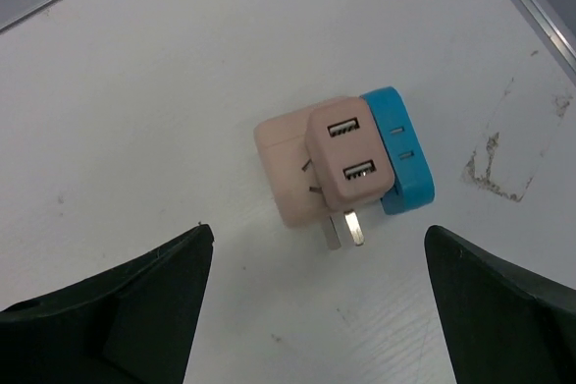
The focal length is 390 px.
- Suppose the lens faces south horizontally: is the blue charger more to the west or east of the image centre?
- west
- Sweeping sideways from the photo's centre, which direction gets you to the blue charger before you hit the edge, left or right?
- right
